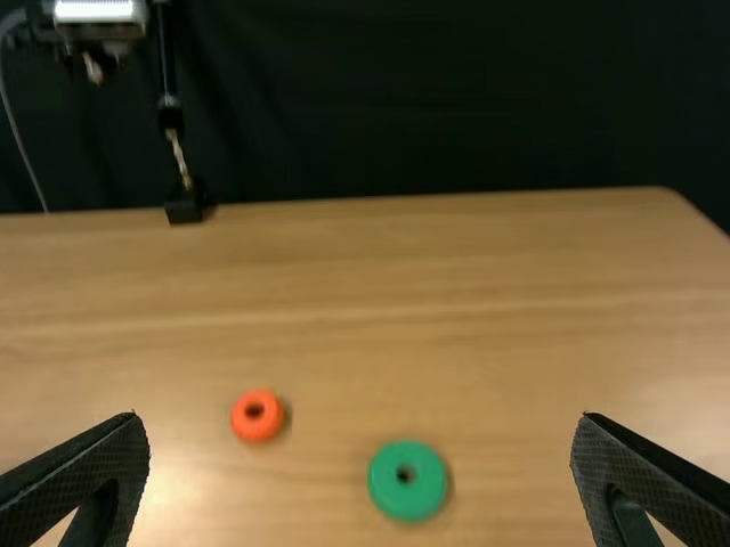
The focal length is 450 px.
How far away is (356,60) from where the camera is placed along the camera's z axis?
0.637m

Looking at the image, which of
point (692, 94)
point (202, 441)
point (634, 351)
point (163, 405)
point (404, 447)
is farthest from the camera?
point (692, 94)

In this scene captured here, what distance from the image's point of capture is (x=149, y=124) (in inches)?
26.96

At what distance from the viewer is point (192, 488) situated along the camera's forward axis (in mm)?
337

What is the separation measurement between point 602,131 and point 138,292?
27.59 inches

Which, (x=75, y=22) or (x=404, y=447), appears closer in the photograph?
(x=404, y=447)

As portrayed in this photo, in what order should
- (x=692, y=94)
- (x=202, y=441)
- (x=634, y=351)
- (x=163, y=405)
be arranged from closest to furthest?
(x=202, y=441) < (x=163, y=405) < (x=634, y=351) < (x=692, y=94)

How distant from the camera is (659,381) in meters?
0.396

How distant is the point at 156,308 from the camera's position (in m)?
0.491

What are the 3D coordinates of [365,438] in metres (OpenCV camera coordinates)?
(0.006, 0.134, 0.365)

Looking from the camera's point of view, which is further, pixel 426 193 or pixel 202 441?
pixel 426 193

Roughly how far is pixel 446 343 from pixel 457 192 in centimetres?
38.8

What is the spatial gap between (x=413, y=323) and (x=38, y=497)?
0.410 m

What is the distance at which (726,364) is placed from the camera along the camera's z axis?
40.8 centimetres

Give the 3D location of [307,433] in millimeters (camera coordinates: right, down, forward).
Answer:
(-42, 132, 369)

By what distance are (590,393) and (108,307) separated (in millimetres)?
503

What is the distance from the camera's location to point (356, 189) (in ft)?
2.502

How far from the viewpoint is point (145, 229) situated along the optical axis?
613 millimetres

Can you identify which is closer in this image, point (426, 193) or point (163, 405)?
point (163, 405)

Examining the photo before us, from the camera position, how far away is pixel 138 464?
0.302ft

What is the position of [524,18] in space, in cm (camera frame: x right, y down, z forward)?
(22.5, -34.9, 59.4)

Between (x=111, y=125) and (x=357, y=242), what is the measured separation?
44.8cm

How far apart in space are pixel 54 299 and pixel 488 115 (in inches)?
25.15
